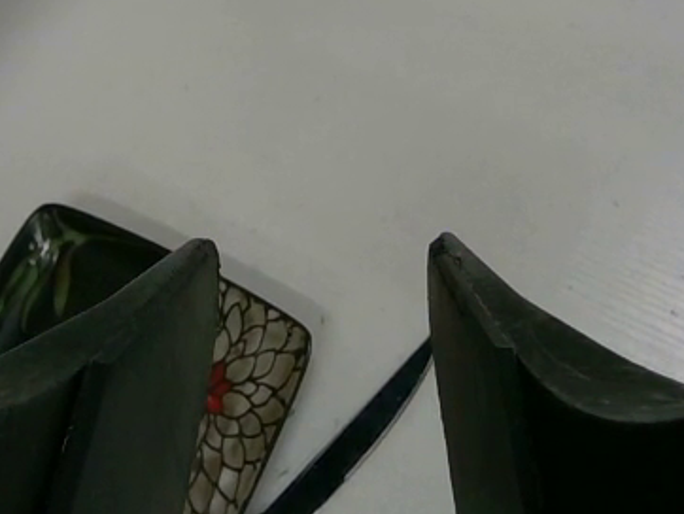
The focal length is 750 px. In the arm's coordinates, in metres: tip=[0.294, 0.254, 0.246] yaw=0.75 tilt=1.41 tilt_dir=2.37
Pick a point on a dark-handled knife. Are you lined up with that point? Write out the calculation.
Dark-handled knife: at (337, 462)
Going straight down, the gripper lands at: (475, 436)
Offset right in the image: about -0.064 m
Offset up in the image: about -0.009 m
Image right, in the arm's axes = (cos(yaw), sin(yaw)) = (cos(0.75), sin(0.75)) = (0.732, 0.682)
Image up, in the arm's axes = (-sin(yaw), cos(yaw)) = (-0.682, 0.732)
Move = offset right * image right + offset up * image up = -0.064 * (0.732, 0.682) + (-0.009) * (-0.682, 0.732) = (-0.041, -0.050) m
Goal = tip + move = (0.294, 0.254) + (-0.041, -0.050) = (0.253, 0.204) m
Length of the move = sqrt((-0.041)^2 + (-0.050)^2) = 0.065 m
Lined up (within 0.02 m)? 0.065 >= 0.02, so no
